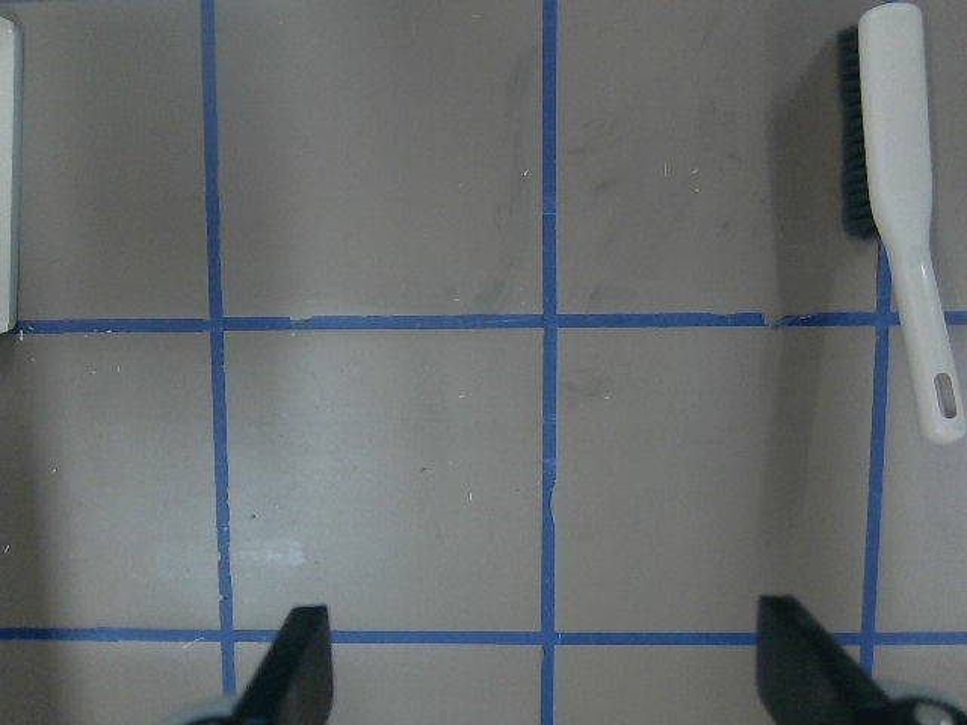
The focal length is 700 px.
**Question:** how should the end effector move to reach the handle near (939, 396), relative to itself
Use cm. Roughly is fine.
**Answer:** right by 26 cm, up by 1 cm and forward by 26 cm

